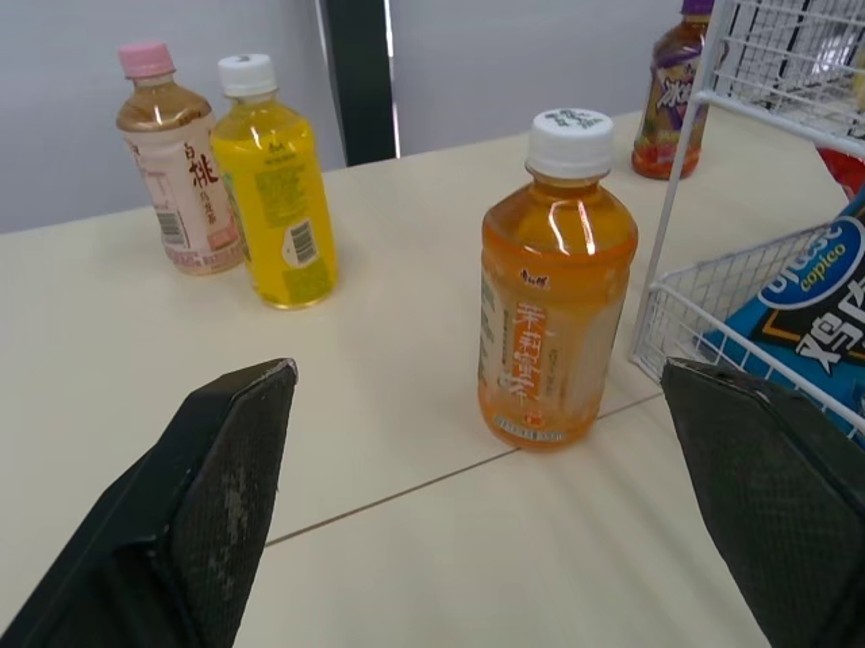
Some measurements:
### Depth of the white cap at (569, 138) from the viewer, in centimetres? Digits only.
18.4

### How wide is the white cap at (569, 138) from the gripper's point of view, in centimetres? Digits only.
2.8

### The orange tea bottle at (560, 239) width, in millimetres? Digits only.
57

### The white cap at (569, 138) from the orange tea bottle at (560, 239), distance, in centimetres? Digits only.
3.6

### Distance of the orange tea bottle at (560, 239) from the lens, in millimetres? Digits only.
199

